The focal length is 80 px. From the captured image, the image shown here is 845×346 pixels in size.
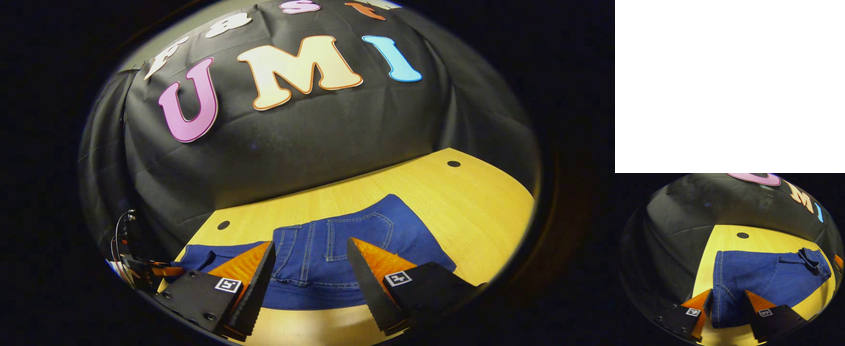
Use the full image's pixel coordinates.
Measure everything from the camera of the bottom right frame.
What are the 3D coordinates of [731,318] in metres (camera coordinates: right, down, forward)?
(0.003, 0.110, 0.090)

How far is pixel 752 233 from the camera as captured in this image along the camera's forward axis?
1.127ft

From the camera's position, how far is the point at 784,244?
0.981 feet

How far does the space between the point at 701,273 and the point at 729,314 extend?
0.405ft

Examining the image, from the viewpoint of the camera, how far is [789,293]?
0.389 ft

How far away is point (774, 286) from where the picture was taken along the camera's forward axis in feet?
0.444

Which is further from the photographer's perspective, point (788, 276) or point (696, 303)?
point (788, 276)

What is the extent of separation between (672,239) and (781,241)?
0.628 m

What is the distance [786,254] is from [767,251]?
0.075 meters

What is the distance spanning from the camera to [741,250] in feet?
0.808

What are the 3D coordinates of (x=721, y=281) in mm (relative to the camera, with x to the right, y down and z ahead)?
(-16, 50, 149)

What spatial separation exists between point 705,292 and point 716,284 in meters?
0.034

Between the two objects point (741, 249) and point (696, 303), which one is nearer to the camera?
point (696, 303)

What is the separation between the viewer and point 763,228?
0.412m

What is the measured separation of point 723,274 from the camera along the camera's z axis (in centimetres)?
16.2

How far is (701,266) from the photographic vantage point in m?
0.191
